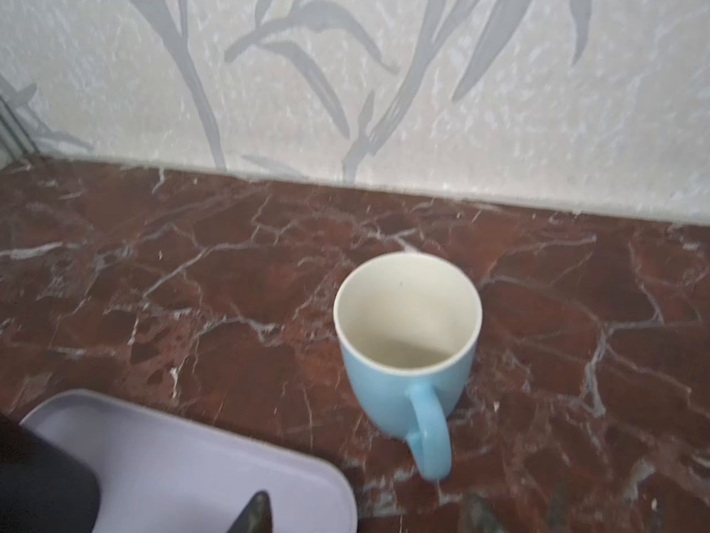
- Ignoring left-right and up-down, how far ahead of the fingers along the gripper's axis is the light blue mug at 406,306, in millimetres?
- 162 mm
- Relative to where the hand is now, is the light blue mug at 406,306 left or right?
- Right
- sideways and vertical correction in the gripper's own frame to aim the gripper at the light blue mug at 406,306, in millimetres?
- 28 mm right, 34 mm down
